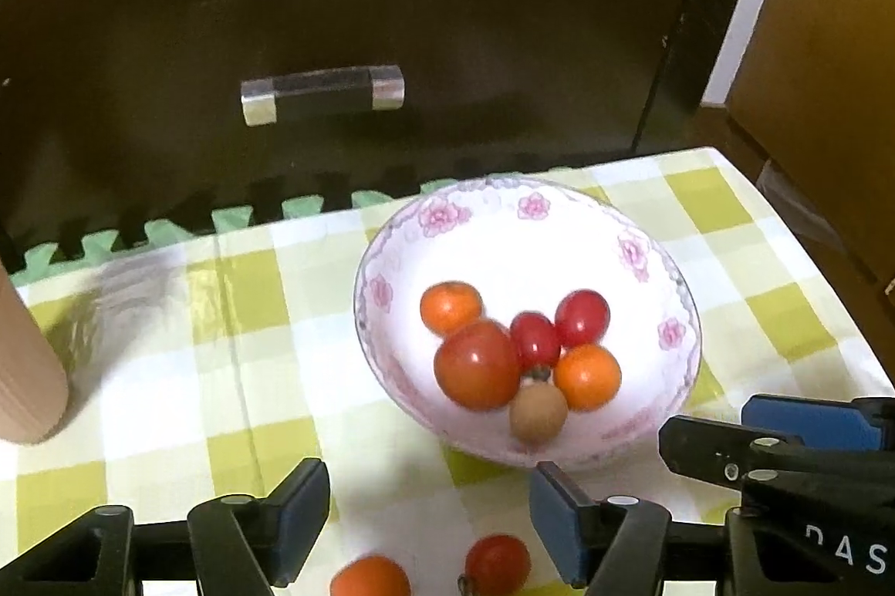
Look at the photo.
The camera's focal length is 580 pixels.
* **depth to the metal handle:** 29.0 cm
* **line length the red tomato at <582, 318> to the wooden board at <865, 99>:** 68.0 cm
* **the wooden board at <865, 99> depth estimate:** 58.0 cm
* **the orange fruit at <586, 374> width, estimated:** 3.1 cm
